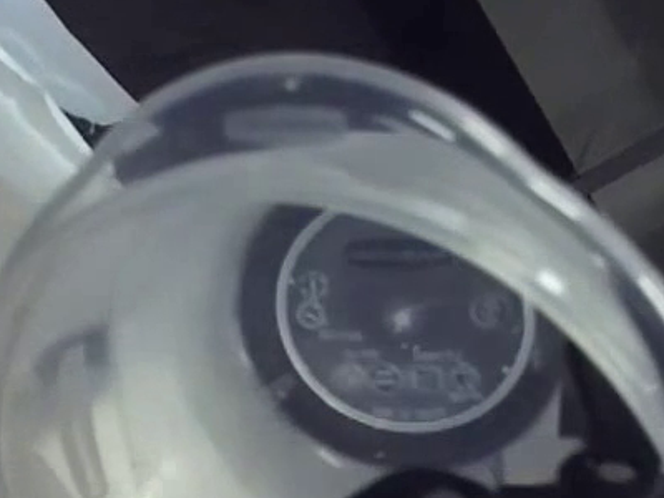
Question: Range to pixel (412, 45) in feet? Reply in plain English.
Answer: From the look of it, pixel (412, 45) is 12 feet from the camera.

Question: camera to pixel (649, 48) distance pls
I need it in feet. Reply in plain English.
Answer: Pixel (649, 48) is at a depth of 12 feet.

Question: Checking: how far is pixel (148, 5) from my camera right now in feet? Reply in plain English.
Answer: Along the camera's viewing axis, pixel (148, 5) is 9 feet out.

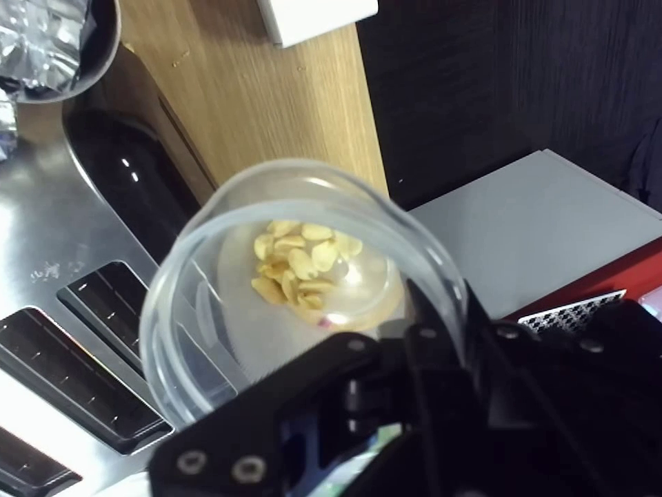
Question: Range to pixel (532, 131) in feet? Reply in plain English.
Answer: From the look of it, pixel (532, 131) is 5 feet from the camera.

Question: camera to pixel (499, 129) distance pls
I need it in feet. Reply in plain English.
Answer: Pixel (499, 129) is at a depth of 5 feet.

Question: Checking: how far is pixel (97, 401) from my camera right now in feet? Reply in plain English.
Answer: Along the camera's viewing axis, pixel (97, 401) is 1 foot out.

